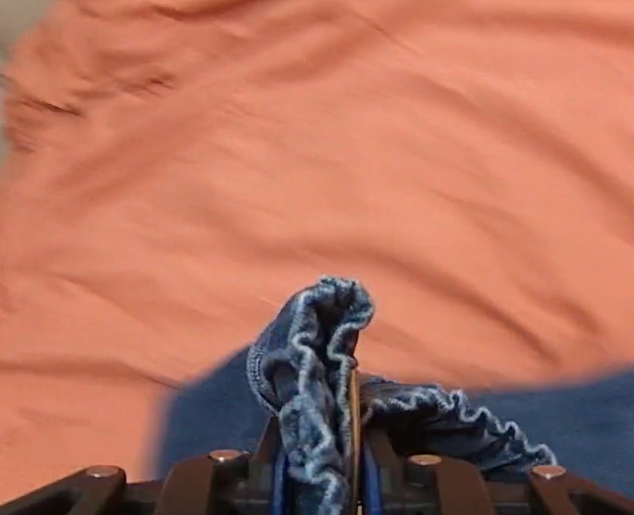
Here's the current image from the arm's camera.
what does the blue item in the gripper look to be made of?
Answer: It looks like denim.
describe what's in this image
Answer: A gripper is pinching the gathered edge of a blue denim garment that lies on a wrinkled orange cloth.
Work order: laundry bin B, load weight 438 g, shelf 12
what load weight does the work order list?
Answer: The work order lists a load weight of 438 g.
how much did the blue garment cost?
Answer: Can't tell the price from the photo.
what is distance between the spot at (188,245) and the folded denim at (597,416)
Answer: about 15.1 inches
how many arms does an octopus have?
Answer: An octopus has eight arms.
Which is nearest the camera out of the folded denim at (597,416) and the spot at (213,223)?
Answer: the folded denim at (597,416)
